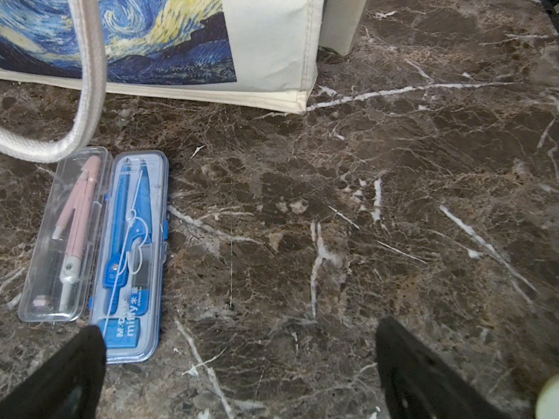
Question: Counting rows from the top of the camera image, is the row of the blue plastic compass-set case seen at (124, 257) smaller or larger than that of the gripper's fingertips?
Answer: smaller

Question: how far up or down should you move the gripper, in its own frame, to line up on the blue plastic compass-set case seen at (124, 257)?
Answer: down: 6.9 centimetres

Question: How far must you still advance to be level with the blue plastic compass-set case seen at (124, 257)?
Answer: 11.2 centimetres

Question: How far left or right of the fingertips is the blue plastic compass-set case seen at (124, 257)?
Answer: left: 9.1 centimetres

